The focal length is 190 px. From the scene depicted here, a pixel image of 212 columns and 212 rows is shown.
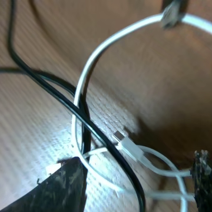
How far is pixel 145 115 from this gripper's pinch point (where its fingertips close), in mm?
53

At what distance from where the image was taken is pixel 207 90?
124 mm

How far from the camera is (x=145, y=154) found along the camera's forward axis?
136mm

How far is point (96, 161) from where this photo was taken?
146mm

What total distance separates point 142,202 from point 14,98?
0.13 metres

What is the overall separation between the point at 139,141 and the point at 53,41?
10.5cm

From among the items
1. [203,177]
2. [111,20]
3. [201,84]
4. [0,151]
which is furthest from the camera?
[0,151]

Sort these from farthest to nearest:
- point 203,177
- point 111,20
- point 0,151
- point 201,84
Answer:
point 0,151 → point 111,20 → point 201,84 → point 203,177

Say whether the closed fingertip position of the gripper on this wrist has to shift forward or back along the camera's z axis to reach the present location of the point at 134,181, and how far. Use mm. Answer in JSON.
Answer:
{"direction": "forward", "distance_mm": 36}

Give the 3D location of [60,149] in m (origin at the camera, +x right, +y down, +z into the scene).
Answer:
(-0.034, 0.034, 0.155)

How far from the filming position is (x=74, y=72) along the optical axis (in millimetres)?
155

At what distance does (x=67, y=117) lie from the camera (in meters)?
0.15

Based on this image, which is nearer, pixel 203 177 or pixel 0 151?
pixel 203 177

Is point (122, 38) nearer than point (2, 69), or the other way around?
point (122, 38)

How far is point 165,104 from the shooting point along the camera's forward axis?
132 mm

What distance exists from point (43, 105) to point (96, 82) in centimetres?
4.8

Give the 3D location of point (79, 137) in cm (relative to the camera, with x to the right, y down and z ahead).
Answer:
(-2.0, 2.4, 15.0)

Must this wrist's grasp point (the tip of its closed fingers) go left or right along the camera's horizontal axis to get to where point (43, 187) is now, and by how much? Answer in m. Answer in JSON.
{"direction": "left", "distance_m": 0.036}

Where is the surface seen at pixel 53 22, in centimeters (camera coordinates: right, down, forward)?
(-4.2, -6.8, 16.2)

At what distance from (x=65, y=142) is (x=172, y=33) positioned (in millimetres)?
115

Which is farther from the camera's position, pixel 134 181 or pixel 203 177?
pixel 134 181

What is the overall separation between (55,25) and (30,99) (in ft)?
0.21

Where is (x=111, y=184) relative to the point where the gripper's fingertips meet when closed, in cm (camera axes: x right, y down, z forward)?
(-0.9, 2.3, 4.7)

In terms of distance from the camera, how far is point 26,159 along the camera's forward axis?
16.4 centimetres

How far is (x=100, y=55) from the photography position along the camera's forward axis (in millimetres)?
149

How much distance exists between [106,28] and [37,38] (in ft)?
0.20

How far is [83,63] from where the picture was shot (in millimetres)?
153
